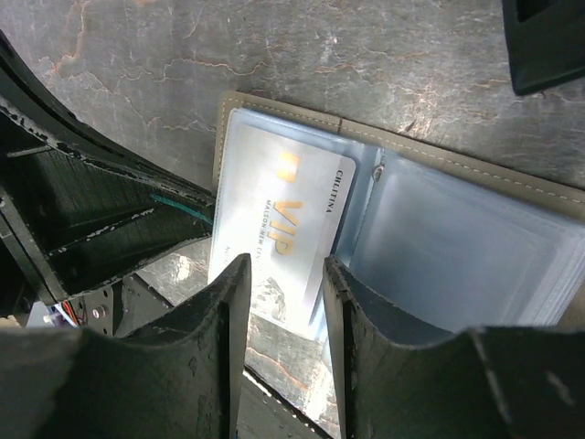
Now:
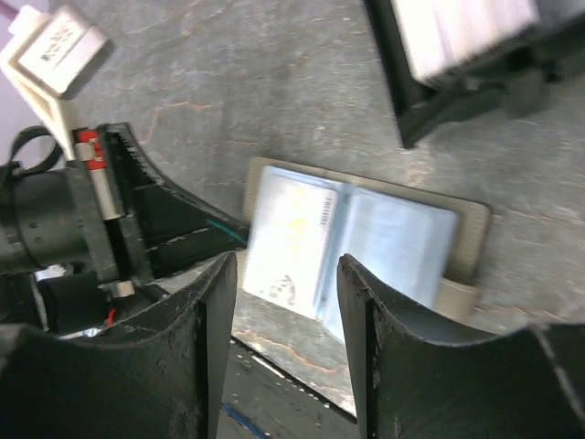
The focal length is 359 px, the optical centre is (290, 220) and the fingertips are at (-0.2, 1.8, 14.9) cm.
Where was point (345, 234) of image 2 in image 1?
[368, 236]
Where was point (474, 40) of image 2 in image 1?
out of view
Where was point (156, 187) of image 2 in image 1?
[51, 151]
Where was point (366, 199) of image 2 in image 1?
[410, 182]
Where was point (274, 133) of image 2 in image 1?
[255, 47]
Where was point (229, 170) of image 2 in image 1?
[189, 107]
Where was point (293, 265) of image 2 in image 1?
[282, 267]
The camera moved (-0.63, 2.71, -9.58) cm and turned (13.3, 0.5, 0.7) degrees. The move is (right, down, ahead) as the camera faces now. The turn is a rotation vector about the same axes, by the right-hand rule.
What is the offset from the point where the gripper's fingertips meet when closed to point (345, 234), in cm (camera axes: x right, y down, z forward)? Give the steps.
Same point in image 1: (368, 236)
Lens distortion: small
With the camera's turn undone = (368, 236) rotated by (-13.3, -0.5, -0.7) degrees = (368, 321)
Disparity in y = 321 - 234 = 87 px
Pixels from centre = 321 - 220 = 101 px
Depth = (focal length · move down - pixels from centre · move ahead) / disparity = (359 · 2.71 - 101 · (-9.58)) / 87 = (972.89 - (-967.58)) / 87 = 1940.47 / 87 = 22.3 cm
Right of the camera = (x - centre x) · depth / focal length = (345 - 290) · 22.3 / 359 = 3.4 cm
Down from the camera = (y - centre y) · depth / focal length = (234 - 220) · 22.3 / 359 = 0.9 cm
Offset = (right, down, depth) - fingertips = (3.4, 0.9, 22.3) - (-0.2, 1.8, 14.9) = (3.6, -0.9, 7.4) cm
Between the fingers? no
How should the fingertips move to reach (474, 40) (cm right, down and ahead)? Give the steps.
Same point in image 1: out of view, so can't triangulate
Estimated depth ≈ 14.1 cm
Right of the camera = (x - centre x) · depth / focal length = (474 - 290) · 14.1 / 359 = 7.2 cm
Down from the camera = (y - centre y) · depth / focal length = (40 - 220) · 14.1 / 359 = -7.1 cm
Offset = (right, down, depth) - fingertips = (7.2, -7.1, 14.1) - (-0.2, 1.8, 14.9) = (7.4, -8.9, -0.8) cm
Between the fingers? no
